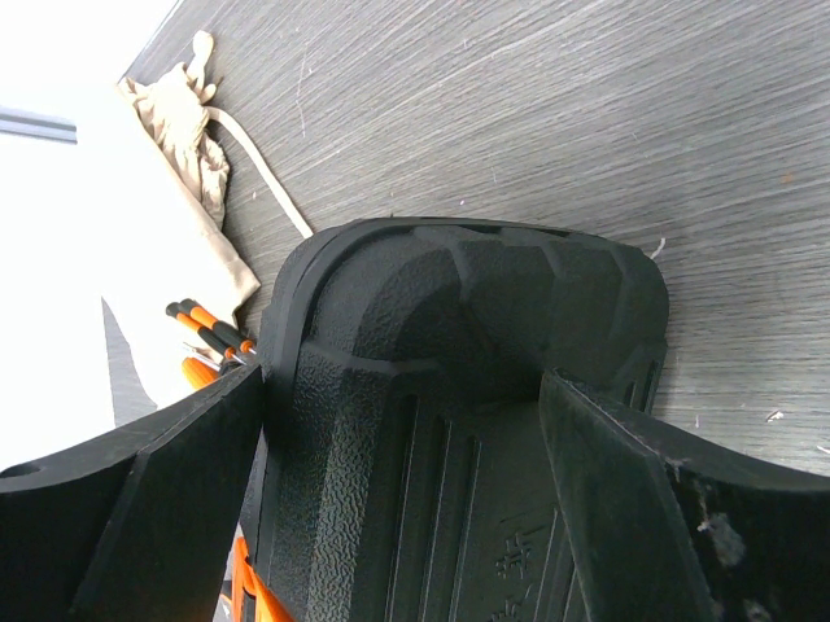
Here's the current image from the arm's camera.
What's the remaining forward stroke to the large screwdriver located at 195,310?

0.214 metres

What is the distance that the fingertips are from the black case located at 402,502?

0.039 metres

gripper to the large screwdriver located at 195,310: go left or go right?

Left

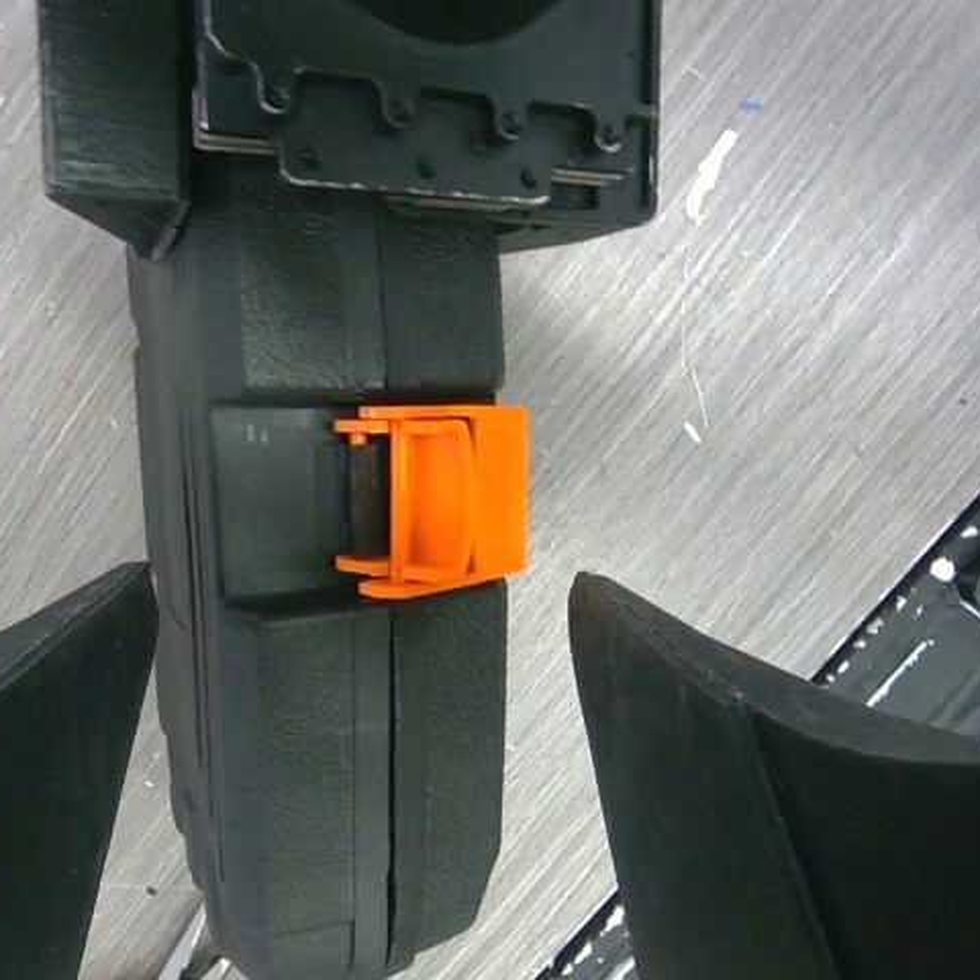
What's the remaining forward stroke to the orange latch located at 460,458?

0.022 metres

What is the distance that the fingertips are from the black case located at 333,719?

0.031 metres

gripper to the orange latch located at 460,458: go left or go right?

Right

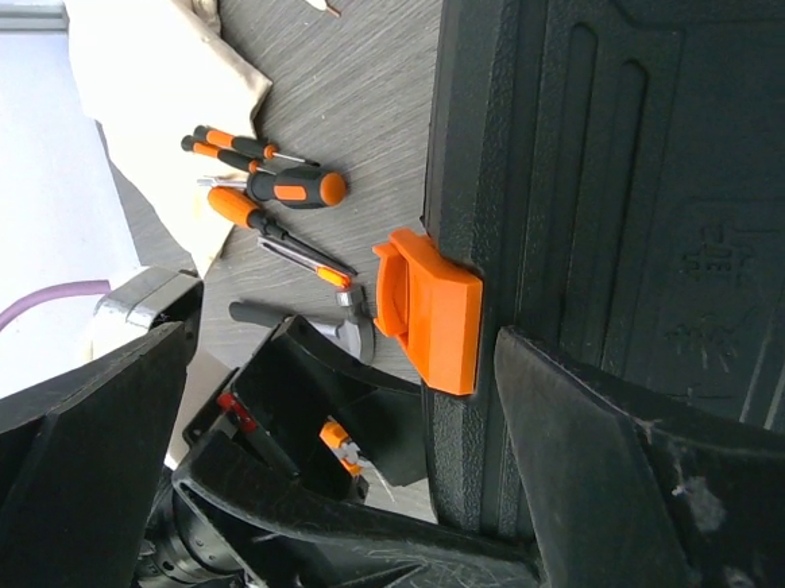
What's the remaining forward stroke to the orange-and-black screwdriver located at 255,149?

0.269 metres

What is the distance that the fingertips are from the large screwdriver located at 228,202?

0.353 metres

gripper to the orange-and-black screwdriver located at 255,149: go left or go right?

Left

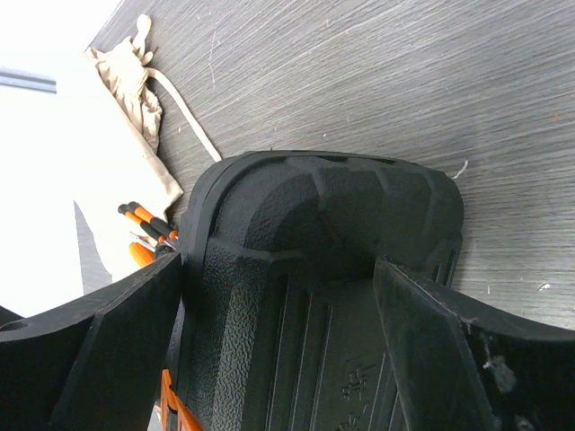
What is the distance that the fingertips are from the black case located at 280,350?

0.040 metres

